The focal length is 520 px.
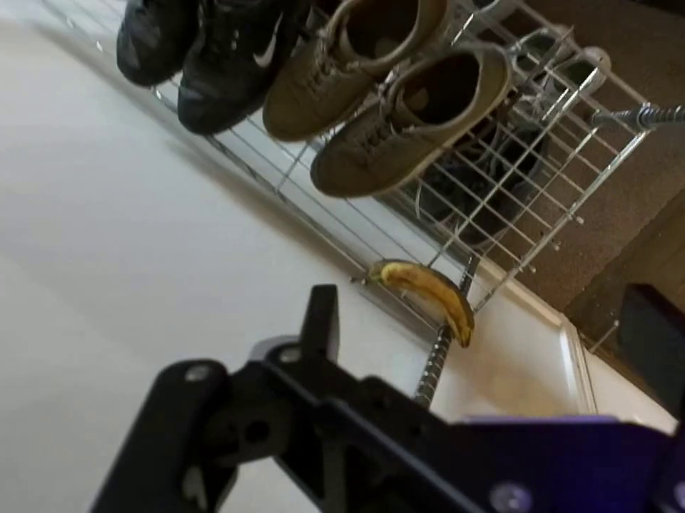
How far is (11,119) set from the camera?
2.164ft

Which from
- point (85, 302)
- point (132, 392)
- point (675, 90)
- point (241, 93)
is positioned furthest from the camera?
point (675, 90)

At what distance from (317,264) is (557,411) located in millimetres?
471

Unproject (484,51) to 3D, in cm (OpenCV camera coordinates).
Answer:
(16.4, -23.6, 59.2)

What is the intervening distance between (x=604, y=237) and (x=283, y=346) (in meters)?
1.420

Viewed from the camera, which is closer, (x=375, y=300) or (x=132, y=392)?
(x=132, y=392)

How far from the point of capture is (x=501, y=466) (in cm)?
7.3

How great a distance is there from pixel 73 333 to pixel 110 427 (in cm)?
9.9

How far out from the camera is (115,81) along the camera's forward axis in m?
0.906

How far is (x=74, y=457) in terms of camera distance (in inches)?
14.11

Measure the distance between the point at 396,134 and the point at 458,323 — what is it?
0.936 feet

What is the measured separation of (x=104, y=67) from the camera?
937 millimetres

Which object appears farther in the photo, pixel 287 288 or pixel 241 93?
pixel 241 93

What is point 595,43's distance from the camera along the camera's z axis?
122.6 centimetres

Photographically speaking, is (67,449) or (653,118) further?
(653,118)

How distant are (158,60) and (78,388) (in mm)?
519

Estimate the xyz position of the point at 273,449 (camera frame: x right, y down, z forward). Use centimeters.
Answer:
(-1.5, 4.3, 11.8)

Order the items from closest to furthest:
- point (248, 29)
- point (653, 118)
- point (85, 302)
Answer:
point (85, 302) → point (653, 118) → point (248, 29)

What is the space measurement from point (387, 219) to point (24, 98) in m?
0.615

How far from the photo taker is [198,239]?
65.7cm

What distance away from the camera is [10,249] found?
490mm

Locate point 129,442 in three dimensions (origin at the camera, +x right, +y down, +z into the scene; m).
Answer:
(-0.036, 0.031, 0.091)

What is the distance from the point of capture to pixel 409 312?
31.75 inches
